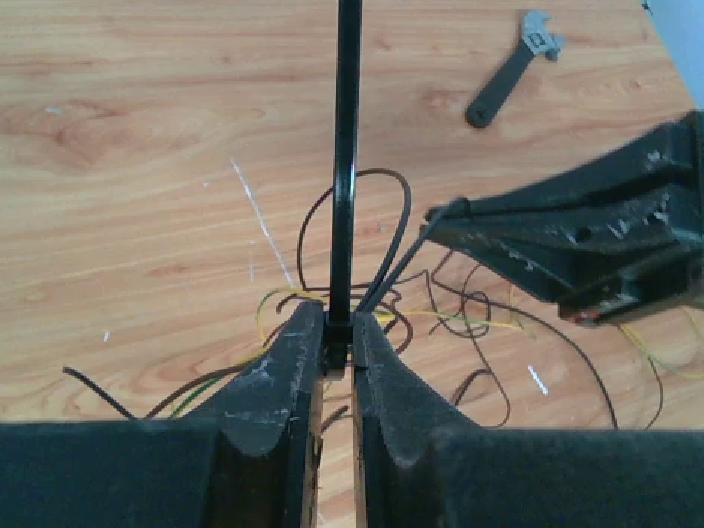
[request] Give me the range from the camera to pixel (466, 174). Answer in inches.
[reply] 20.3 inches.
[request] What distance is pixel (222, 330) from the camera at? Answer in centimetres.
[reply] 38.7 centimetres.
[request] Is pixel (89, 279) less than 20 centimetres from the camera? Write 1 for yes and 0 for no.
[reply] 0
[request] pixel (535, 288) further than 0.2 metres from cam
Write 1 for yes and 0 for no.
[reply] 1
